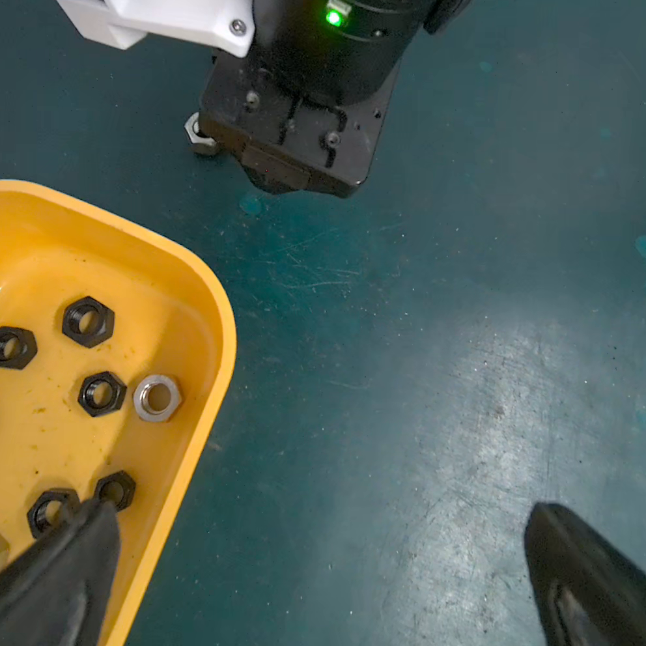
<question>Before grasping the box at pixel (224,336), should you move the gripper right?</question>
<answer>no</answer>
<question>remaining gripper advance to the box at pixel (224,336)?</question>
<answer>The box at pixel (224,336) is 10.5 cm ahead.</answer>
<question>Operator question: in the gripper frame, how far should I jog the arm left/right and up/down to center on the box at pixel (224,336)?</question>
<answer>You'd move 4.4 cm to the left and 2.3 cm down.</answer>
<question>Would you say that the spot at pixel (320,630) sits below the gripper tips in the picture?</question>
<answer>Yes.</answer>
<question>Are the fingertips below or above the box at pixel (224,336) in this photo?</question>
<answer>The fingertips appear below the box at pixel (224,336) in the photo.</answer>
